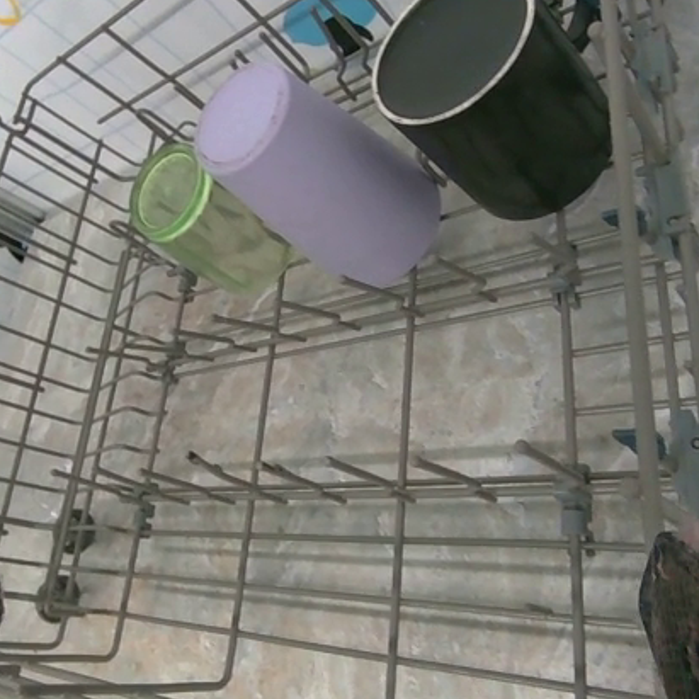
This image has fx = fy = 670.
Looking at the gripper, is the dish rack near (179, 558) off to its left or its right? left
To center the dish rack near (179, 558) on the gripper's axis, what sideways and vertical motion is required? 9.6 centimetres to the left, then 28.6 centimetres down
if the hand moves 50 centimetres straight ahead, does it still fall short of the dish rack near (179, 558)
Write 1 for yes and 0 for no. 0
